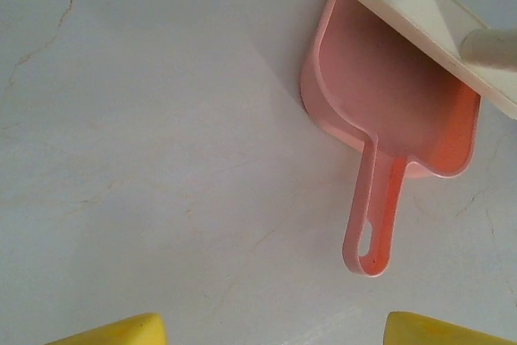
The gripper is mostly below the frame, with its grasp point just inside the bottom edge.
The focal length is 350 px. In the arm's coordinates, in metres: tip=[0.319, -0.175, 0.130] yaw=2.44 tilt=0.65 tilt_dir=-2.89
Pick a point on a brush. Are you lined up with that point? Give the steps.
Brush: pixel (434, 30)
Going straight down, the gripper lands at: (194, 275)
Gap right in the image ≈ 0.118 m
Gap up in the image ≈ 0.133 m
Image right, in the arm's axes = (cos(yaw), sin(yaw)) = (cos(2.44), sin(2.44)) = (-0.764, 0.645)
Image up, in the arm's axes = (-sin(yaw), cos(yaw)) = (-0.645, -0.764)
Move = gap right × image right + gap up × image up = 0.118 × (-0.764, 0.645) + 0.133 × (-0.645, -0.764) = (-0.176, -0.026) m
New position = tip + move = (0.319, -0.175) + (-0.176, -0.026) = (0.143, -0.201) m
Distance to move = √((-0.176)² + (-0.026)²) = 0.178 m
Lined up (within 0.02 m)? 0.178 ≥ 0.02, so no
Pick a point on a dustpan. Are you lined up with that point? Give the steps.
Dustpan: pixel (385, 102)
Going straight down, the gripper lands at: (194, 275)
Gap right in the image ≈ 0.134 m
Gap up in the image ≈ 0.114 m
Image right, in the arm's axes = (cos(yaw), sin(yaw)) = (cos(2.44), sin(2.44)) = (-0.764, 0.645)
Image up, in the arm's axes = (-sin(yaw), cos(yaw)) = (-0.645, -0.764)
Move = gap right × image right + gap up × image up = 0.134 × (-0.764, 0.645) + 0.114 × (-0.645, -0.764) = (-0.176, -0.001) m
New position = tip + move = (0.319, -0.175) + (-0.176, -0.001) = (0.143, -0.176) m
Distance to move = √((-0.176)² + (-0.001)²) = 0.176 m
Lined up (within 0.02 m)? 0.176 ≥ 0.02, so no
